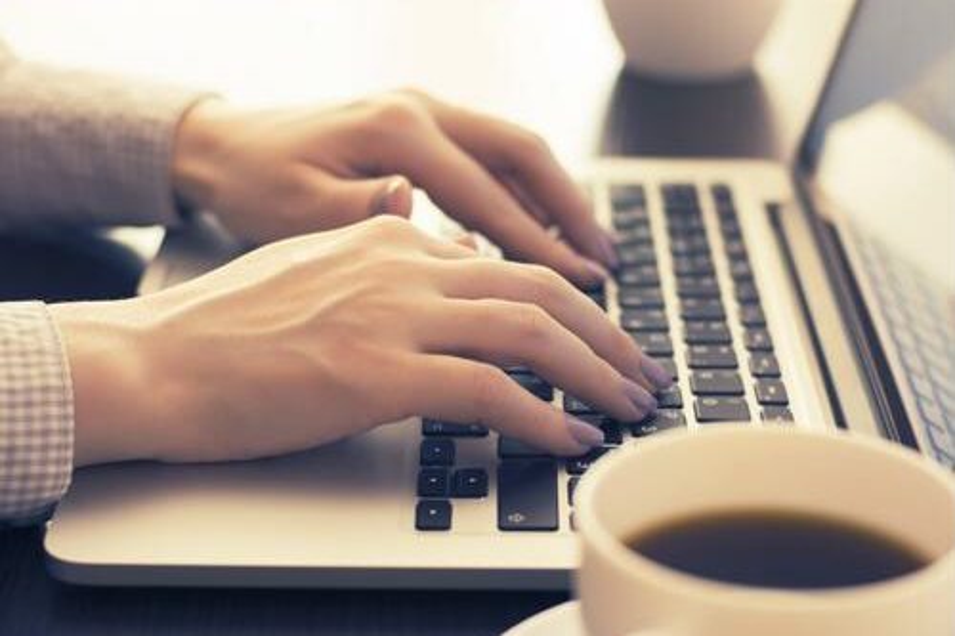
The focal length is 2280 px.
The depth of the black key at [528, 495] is 72.7 centimetres.
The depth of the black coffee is 59.2 centimetres.
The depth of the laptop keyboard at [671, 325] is 84.5 centimetres.
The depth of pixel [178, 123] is 93.9 centimetres.
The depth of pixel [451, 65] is 109.3 centimetres.
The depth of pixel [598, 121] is 104.8 centimetres.
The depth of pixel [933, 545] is 58.2 centimetres.
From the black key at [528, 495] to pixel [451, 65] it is 40.8 centimetres.
